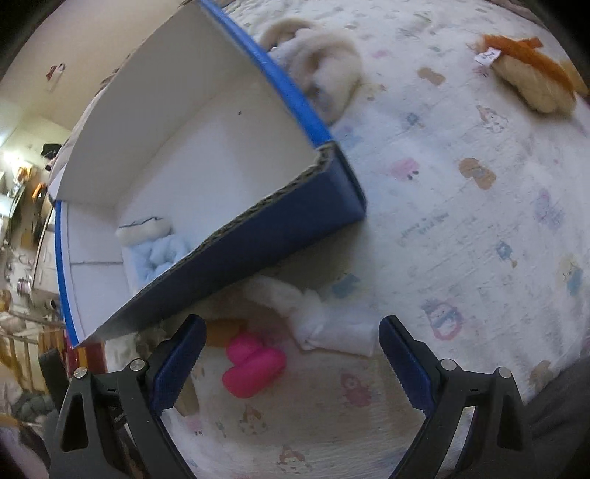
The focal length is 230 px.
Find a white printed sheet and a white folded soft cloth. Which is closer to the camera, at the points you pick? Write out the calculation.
White printed sheet: pixel (461, 206), depth ≈ 11.6 cm
White folded soft cloth: pixel (332, 324), depth ≈ 13.7 cm
Comparison: 11.6 < 13.7
Answer: white printed sheet
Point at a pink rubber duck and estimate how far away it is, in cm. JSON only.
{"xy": [251, 365], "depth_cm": 13.1}
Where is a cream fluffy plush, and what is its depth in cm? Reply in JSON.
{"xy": [325, 70], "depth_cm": 15.0}
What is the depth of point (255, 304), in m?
0.18
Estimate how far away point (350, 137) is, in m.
0.17
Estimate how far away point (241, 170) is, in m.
0.19
